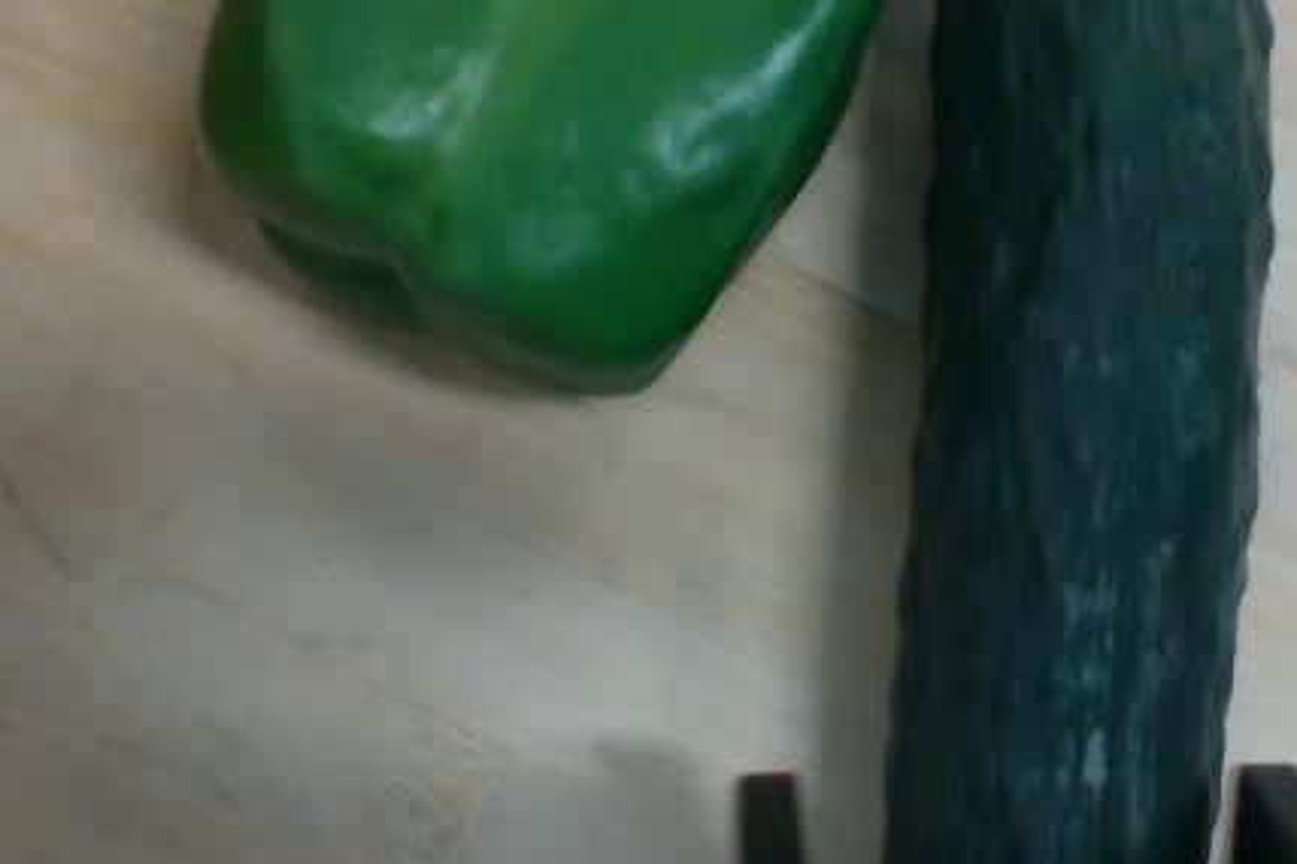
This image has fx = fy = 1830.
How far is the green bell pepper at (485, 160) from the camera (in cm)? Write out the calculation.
Actual span ≈ 6.4 cm
Edges: (216, 160), (819, 160)
Span in the image = 819 - 216 = 603 px
Distance = focal length * actual span / span in the image = 1830 * 6.4 / 603 = 19.4 cm
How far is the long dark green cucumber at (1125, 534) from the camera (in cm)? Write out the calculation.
Actual span ≈ 3.7 cm
Edges: (914, 522), (1247, 542)
Span in the image = sqrt((1247 - 914)^2 + (542 - 522)^2) = 334 px
Distance = focal length * actual span / span in the image = 1830 * 3.7 / 334 = 20.3 cm
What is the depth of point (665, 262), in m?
0.19
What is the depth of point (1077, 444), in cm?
19.8
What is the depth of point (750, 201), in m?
0.19
